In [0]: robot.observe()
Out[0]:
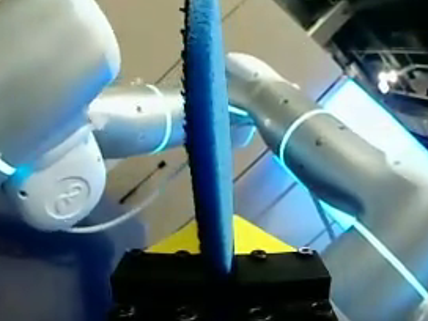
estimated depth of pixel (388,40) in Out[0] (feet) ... 23
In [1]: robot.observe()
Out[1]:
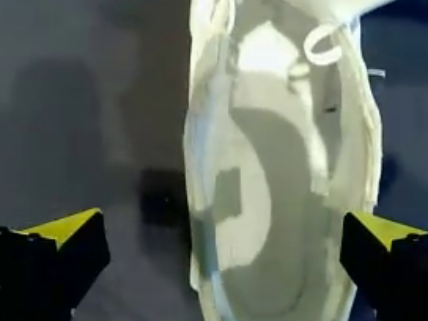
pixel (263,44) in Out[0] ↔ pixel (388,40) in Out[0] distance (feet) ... 22
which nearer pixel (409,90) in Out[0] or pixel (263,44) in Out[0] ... pixel (263,44) in Out[0]
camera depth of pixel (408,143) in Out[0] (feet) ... 5
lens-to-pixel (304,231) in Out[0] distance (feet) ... 8
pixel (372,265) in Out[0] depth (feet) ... 1
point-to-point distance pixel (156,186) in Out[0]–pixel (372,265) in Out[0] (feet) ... 6
